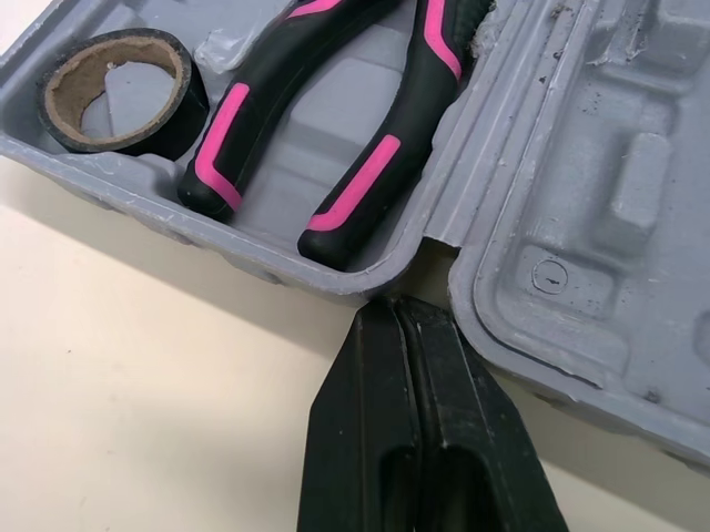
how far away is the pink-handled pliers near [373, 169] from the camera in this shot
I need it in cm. 9 cm
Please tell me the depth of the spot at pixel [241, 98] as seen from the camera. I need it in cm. 10 cm
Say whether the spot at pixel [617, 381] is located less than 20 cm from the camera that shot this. yes
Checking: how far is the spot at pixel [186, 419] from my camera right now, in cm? 10 cm
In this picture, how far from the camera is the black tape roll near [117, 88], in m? 0.12 m
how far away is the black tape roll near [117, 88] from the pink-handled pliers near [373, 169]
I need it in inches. 3 in
